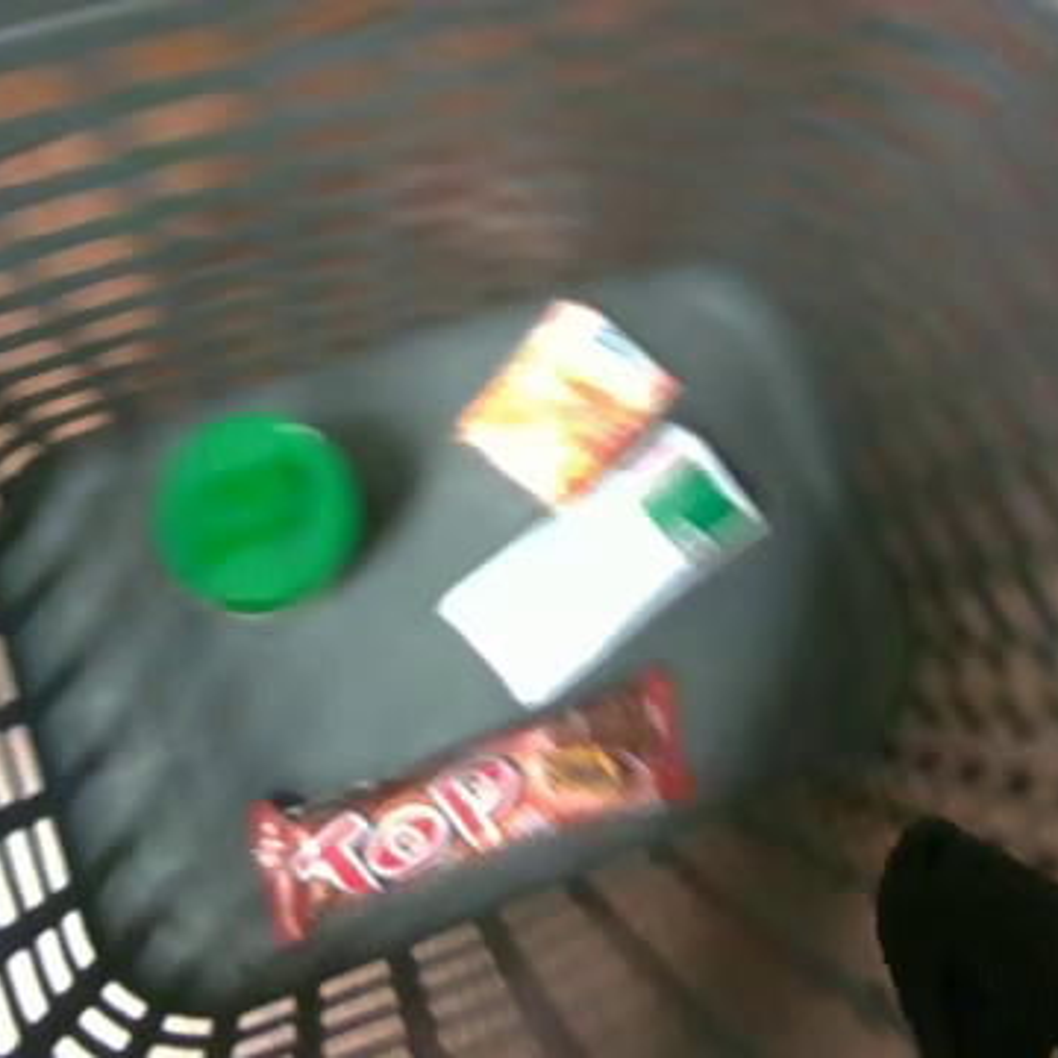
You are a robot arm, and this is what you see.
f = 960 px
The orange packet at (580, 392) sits 389 mm from the camera.
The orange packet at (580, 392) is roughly 60 mm across.
